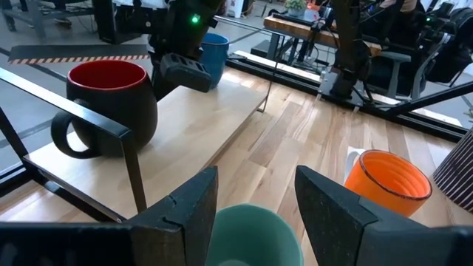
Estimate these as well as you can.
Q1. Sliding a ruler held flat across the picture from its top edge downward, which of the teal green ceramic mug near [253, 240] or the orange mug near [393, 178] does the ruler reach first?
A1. the orange mug

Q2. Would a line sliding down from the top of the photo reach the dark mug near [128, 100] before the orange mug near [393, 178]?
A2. yes

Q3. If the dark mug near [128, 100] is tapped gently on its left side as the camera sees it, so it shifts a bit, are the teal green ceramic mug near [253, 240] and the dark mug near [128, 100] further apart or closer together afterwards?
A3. closer together

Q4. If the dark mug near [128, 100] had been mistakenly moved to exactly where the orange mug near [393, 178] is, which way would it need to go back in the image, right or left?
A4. left

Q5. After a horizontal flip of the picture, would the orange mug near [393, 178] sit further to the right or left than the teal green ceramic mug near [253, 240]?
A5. left

